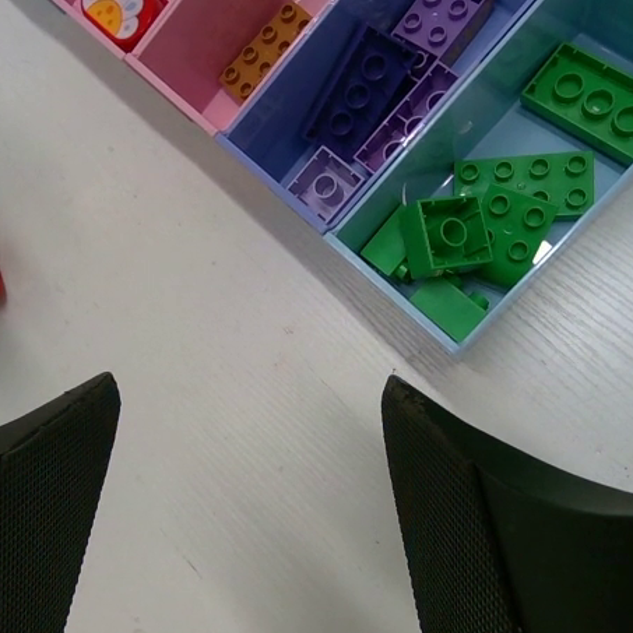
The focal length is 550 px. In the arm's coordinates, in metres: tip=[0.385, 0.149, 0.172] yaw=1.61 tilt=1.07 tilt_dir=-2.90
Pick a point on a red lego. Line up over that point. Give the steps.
Red lego: at (122, 6)
Where the gripper would land: (360, 398)
Gap right in the image ≈ -0.139 m
Gap up in the image ≈ 0.242 m
Image right, in the arm's axes = (cos(yaw), sin(yaw)) = (cos(1.61), sin(1.61)) = (-0.039, 0.999)
Image up, in the arm's axes = (-sin(yaw), cos(yaw)) = (-0.999, -0.039)
Move = gap right × image right + gap up × image up = -0.139 × (-0.039, 0.999) + 0.242 × (-0.999, -0.039) = (-0.236, -0.148) m
Goal = tip + move = (0.385, 0.149) + (-0.236, -0.148) = (0.149, 0.001) m
Length of the move = √((-0.236)² + (-0.148)²) = 0.279 m
Lined up before the move (within 0.02 m)? 0.279 ≥ 0.02, so no
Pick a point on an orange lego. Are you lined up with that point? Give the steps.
Orange lego: at (262, 51)
Where the gripper would land: (360, 398)
Gap right in the image ≈ -0.053 m
Gap up in the image ≈ 0.206 m
Image right, in the arm's axes = (cos(yaw), sin(yaw)) = (cos(1.61), sin(1.61)) = (-0.039, 0.999)
Image up, in the arm's axes = (-sin(yaw), cos(yaw)) = (-0.999, -0.039)
Move = gap right × image right + gap up × image up = -0.053 × (-0.039, 0.999) + 0.206 × (-0.999, -0.039) = (-0.204, -0.061) m
Goal = tip + move = (0.385, 0.149) + (-0.204, -0.061) = (0.181, 0.088) m
Length of the move = √((-0.204)² + (-0.061)²) = 0.213 m
Lined up (within 0.02 m)? 0.213 ≥ 0.02, so no
